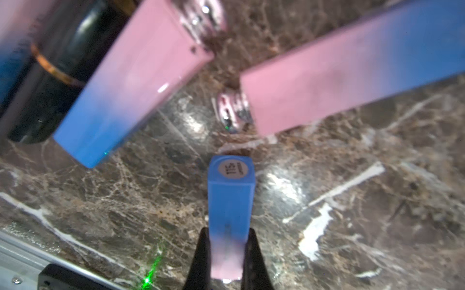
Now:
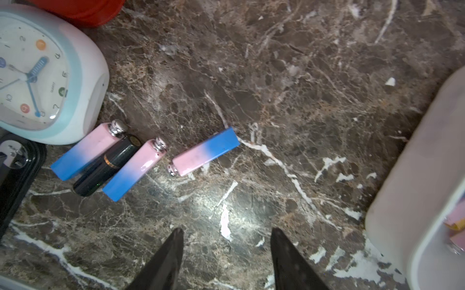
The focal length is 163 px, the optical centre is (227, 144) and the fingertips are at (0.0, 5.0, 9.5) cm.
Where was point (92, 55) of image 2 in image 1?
out of view
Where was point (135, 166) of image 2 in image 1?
[121, 79]
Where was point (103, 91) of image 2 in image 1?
out of view
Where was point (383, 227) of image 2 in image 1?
out of view
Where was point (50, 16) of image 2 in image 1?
out of view
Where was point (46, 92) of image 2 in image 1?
out of view
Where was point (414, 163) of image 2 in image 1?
out of view
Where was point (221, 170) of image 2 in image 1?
[353, 133]
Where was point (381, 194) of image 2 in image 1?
out of view
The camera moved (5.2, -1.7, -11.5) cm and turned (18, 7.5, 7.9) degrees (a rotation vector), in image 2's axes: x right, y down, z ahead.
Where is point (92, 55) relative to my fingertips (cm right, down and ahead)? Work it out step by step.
Same point in image 1: out of view, so can't triangulate
Depth ≈ 14.3 cm
Right of the camera ≈ -11.8 cm
Down from the camera ≈ -7.3 cm
From the fingertips = (right, down, depth) - fingertips = (-11.8, -7.3, 14.3) - (0.0, 5.0, 9.5) = (-11.8, -12.3, 4.8) cm
Between the fingers? no
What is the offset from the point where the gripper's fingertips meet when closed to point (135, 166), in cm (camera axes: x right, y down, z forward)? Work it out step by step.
Same point in image 1: (121, 79)
Lens distortion: small
With the camera's turn undone = (121, 79) rotated by (-18, -7.5, -7.9) degrees = (91, 147)
Disparity in x = 91 - 135 = -44 px
Pixels from centre = 91 - 227 = -136 px
Depth = (focal length * move right - pixels from centre * move ahead) / disparity = (163 * 5.2 - (-136) * (-11.5)) / (-44) = (847.6 - 1564) / (-44) = -716.4 / (-44) = 16.3 cm
Right of the camera ≈ -9.2 cm
Down from the camera ≈ 2.0 cm
From the fingertips = (right, down, depth) - fingertips = (-9.2, 2.0, 16.3) - (0.0, 5.0, 9.5) = (-9.2, -3.0, 6.8) cm
Between the fingers? no
